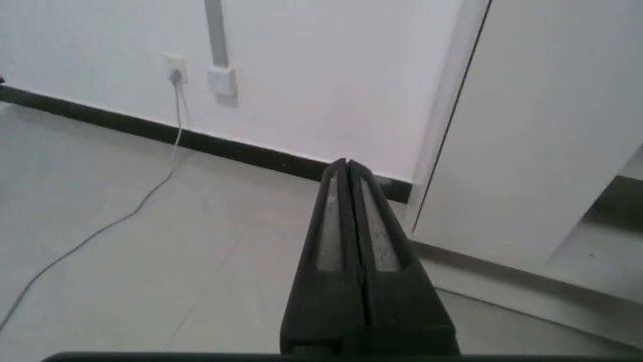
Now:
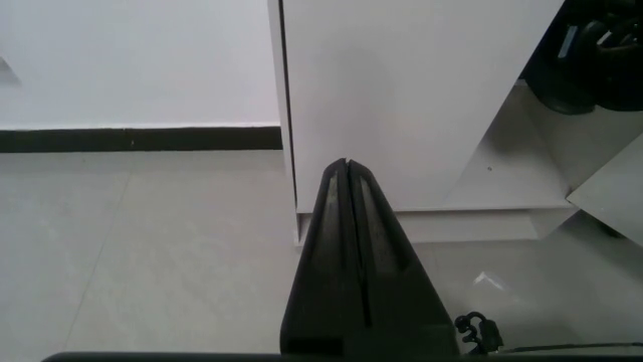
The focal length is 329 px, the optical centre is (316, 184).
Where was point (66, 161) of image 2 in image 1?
[235, 167]
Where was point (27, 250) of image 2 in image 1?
[197, 219]
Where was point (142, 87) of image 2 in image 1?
[311, 126]
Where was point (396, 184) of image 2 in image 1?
[504, 234]
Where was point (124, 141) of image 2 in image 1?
[280, 162]
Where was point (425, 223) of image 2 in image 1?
[517, 291]
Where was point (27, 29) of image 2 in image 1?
[260, 76]
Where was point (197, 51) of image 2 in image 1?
[361, 109]
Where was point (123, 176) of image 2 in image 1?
[271, 187]
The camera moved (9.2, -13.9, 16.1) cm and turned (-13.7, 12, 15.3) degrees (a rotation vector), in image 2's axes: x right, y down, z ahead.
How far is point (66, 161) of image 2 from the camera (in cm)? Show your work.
In image 1: (235, 167)
Lens distortion: small
With the camera's turn undone = (235, 167) rotated by (13.7, -12, -15.3) degrees = (140, 117)
Parallax in x = 140 - 66 = 74 px
Pixels from centre = 140 - 316 = -176 px
Depth = (focal length × move right - pixels from centre × move ahead) / parallax = (329 × 9.2 - (-176) × 16.1) / 74 = (3026.8 - (-2833.6)) / 74 = 5860.4 / 74 = 79.2 cm
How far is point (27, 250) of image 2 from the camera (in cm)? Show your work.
In image 1: (197, 219)
Lens distortion: small
With the camera's turn undone = (197, 219) rotated by (13.7, -12, -15.3) degrees = (118, 183)
Parallax in x = 118 - 27 = 91 px
Pixels from centre = 118 - 316 = -198 px
Depth = (focal length × move right - pixels from centre × move ahead) / parallax = (329 × 9.2 - (-198) × 16.1) / 91 = (3026.8 - (-3187.8)) / 91 = 6214.6 / 91 = 68.3 cm
